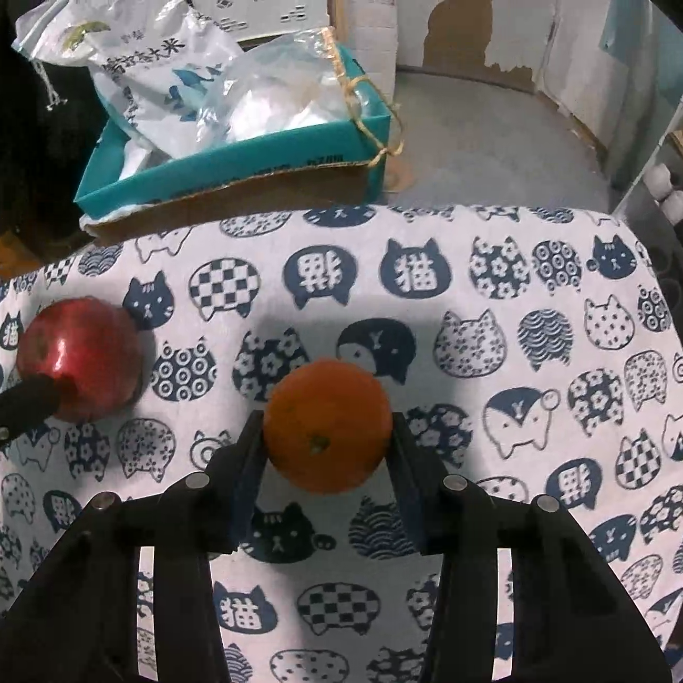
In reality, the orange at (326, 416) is 4 centimeters wide.
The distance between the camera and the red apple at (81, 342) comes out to 12 centimeters.
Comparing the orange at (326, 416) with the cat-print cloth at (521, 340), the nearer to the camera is the orange.
